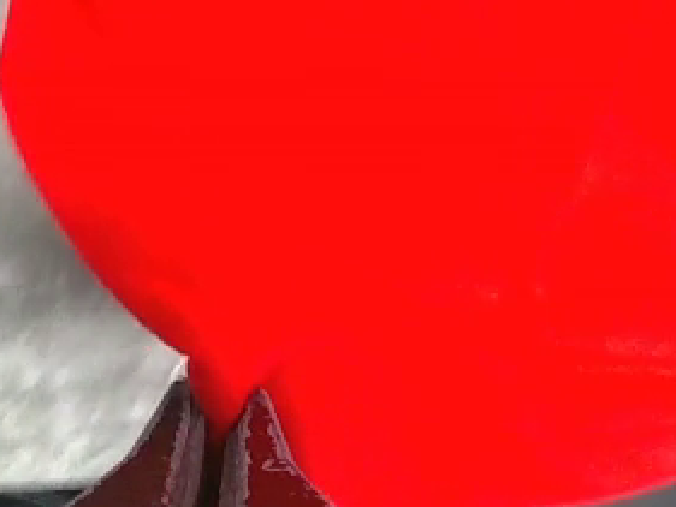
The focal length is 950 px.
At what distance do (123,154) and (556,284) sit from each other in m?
0.110

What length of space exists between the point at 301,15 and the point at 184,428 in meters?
0.094

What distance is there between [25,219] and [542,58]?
0.115 meters

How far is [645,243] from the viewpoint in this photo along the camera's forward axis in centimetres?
24.1

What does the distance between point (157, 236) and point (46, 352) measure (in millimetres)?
34

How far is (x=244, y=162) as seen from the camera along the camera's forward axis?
7.44 inches

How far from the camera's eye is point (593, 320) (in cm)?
23.7

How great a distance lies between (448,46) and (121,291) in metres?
0.084

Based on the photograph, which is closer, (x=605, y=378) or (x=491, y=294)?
(x=491, y=294)

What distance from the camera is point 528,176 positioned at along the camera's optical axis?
8.65 inches

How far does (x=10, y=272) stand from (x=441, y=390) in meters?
0.103

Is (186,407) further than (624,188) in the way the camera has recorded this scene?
No

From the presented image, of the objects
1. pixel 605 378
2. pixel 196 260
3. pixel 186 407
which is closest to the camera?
pixel 186 407

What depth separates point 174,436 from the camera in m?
0.116

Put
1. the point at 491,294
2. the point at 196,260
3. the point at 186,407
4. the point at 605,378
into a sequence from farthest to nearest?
1. the point at 605,378
2. the point at 491,294
3. the point at 196,260
4. the point at 186,407

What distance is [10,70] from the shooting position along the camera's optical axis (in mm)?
160

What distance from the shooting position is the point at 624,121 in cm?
22.6

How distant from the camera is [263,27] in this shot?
18.0 centimetres

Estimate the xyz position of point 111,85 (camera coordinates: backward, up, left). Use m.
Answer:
(-0.172, 0.031, 0.042)

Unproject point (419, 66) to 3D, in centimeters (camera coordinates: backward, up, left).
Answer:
(-19.8, 3.9, -1.7)

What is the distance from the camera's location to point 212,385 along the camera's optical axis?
13.9cm

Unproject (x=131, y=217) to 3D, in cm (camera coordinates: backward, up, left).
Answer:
(-18.0, 0.7, 4.0)
